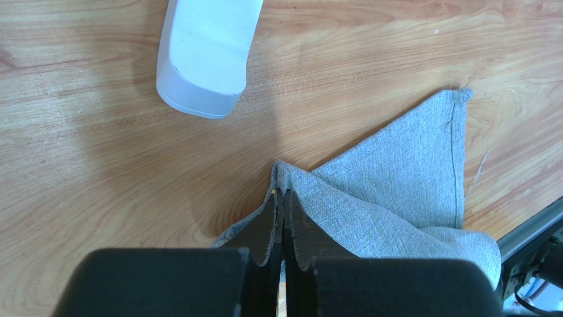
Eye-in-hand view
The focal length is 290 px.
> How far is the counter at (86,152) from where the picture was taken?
0.110 metres
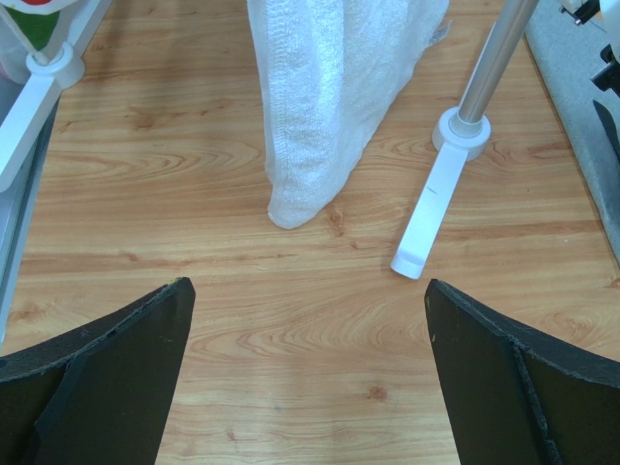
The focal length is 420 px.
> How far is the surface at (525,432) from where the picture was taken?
0.080 metres
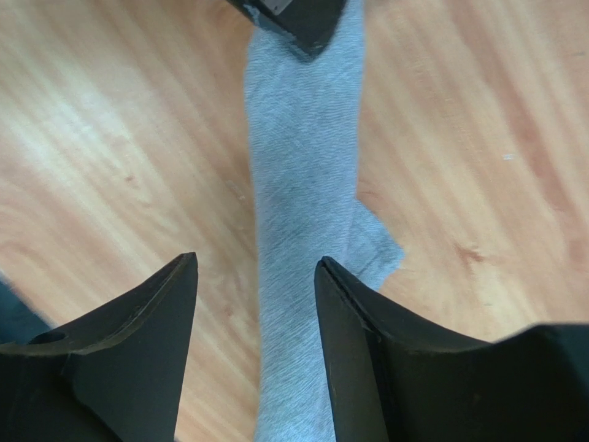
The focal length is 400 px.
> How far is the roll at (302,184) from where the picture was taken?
0.173 metres
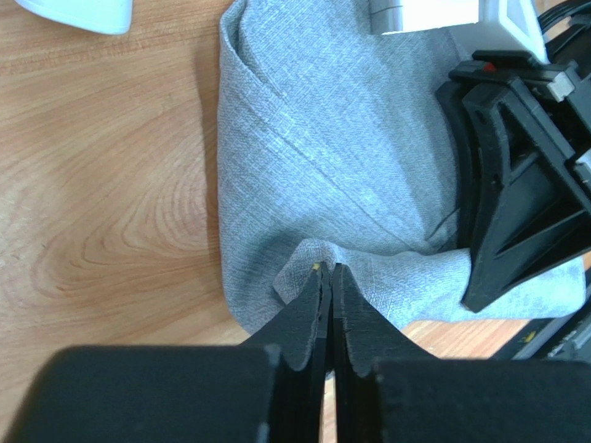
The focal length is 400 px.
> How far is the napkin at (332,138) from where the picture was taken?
0.189 metres
